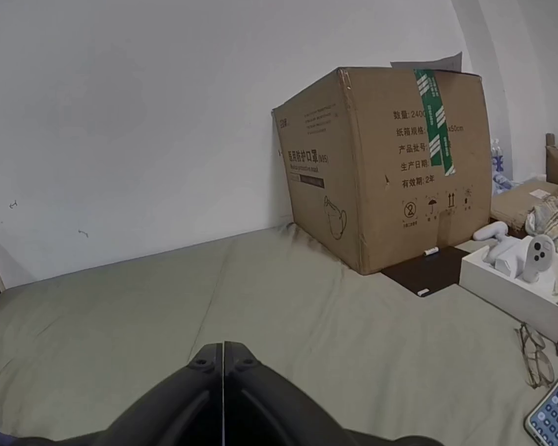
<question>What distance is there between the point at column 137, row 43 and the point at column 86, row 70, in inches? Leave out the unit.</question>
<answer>10</answer>
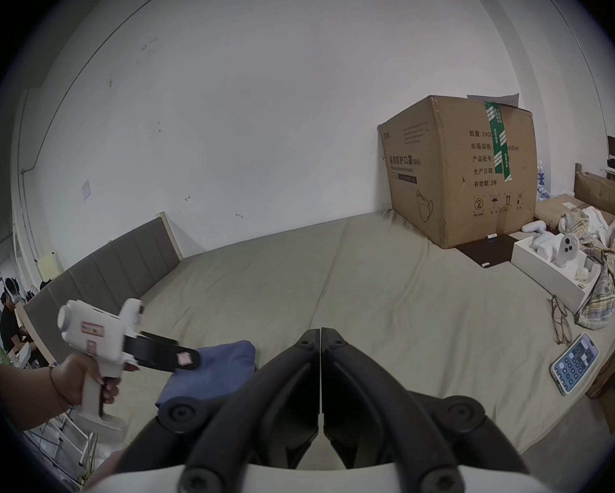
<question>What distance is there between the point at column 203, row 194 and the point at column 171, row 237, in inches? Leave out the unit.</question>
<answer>17</answer>
